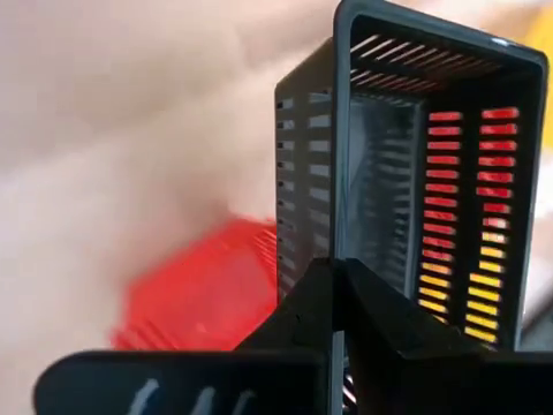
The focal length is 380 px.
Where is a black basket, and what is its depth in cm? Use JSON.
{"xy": [411, 102], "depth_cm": 17.6}
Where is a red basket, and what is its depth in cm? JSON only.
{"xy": [204, 300], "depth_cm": 26.4}
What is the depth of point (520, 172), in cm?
14.6
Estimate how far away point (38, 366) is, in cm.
21.9
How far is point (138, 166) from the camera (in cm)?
21.9
